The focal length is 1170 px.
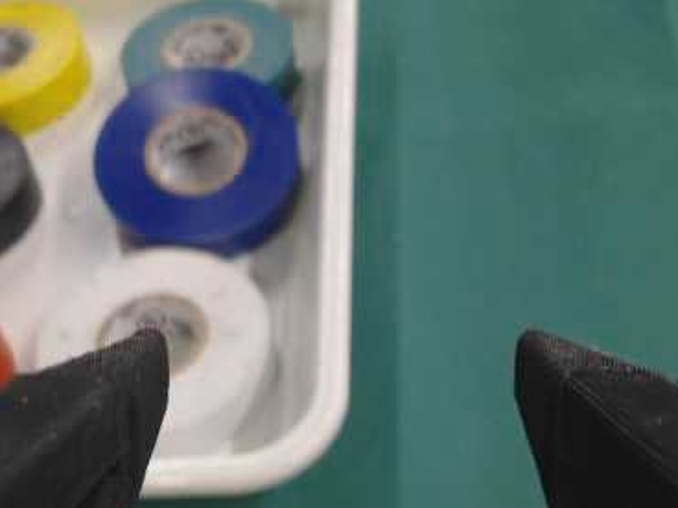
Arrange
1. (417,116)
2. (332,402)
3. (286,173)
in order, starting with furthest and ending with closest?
1. (417,116)
2. (286,173)
3. (332,402)

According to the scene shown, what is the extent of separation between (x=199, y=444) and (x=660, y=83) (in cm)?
22.2

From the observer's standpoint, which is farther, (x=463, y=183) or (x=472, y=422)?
(x=463, y=183)

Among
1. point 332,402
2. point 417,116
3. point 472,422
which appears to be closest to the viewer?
point 332,402

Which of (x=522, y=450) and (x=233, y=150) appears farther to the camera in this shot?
(x=233, y=150)

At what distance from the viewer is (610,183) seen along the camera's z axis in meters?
0.41

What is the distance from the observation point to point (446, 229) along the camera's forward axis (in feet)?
1.30

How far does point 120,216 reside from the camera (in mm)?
386

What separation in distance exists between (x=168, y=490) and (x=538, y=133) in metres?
0.20

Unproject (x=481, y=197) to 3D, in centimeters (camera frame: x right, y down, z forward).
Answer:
(4.9, -1.9, 40.6)

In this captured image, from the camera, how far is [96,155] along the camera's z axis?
15.75 inches

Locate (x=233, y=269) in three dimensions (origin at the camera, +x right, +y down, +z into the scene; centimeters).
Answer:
(-3.3, 0.5, 36.6)

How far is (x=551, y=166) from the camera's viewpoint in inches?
16.28

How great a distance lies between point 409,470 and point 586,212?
0.385 feet

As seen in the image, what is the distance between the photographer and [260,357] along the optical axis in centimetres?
34.5

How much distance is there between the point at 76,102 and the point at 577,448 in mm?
363

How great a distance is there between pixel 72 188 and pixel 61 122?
0.124ft

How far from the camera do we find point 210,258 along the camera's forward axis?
0.37m

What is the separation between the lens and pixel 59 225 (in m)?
0.41

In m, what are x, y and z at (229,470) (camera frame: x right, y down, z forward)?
(-0.028, 0.055, 0.294)

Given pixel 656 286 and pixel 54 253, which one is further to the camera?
pixel 54 253

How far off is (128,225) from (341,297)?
9.0cm

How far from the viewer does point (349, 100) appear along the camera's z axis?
0.39m
